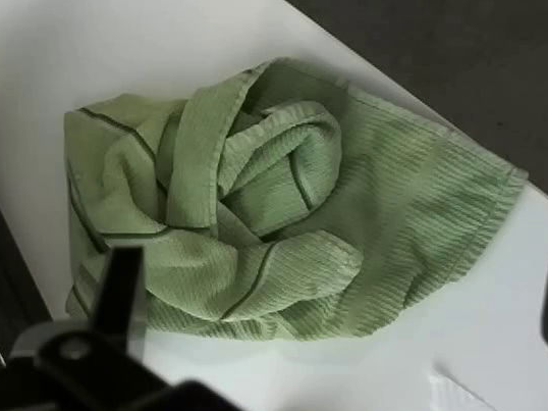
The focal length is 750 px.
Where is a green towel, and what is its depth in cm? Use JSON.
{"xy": [308, 205], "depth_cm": 57.0}
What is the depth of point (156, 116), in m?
0.564
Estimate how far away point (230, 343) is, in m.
0.628
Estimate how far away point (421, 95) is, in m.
1.289
